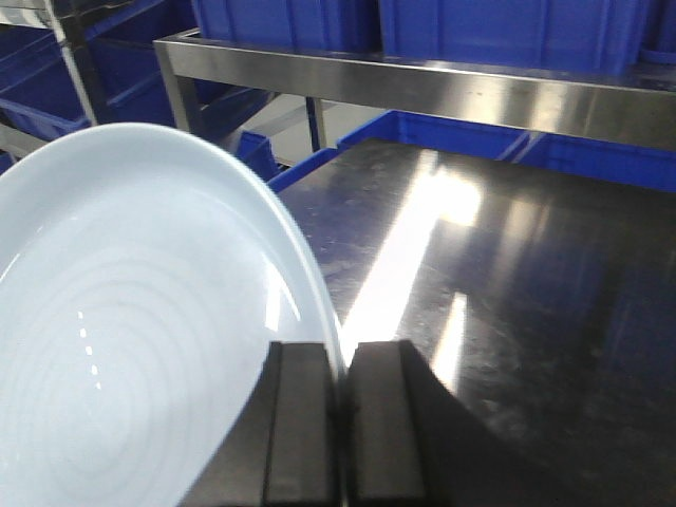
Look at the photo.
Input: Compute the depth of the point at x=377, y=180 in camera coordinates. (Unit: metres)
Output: Around 0.644 metres.
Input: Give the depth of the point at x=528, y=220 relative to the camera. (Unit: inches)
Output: Around 21.0 inches.
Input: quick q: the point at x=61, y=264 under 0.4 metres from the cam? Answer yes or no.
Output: Yes.
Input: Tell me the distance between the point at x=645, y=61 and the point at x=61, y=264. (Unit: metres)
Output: Around 0.618 metres.
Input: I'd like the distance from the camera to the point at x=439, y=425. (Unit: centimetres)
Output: Around 8.4 centimetres.
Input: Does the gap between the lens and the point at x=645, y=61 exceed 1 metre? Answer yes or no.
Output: No.
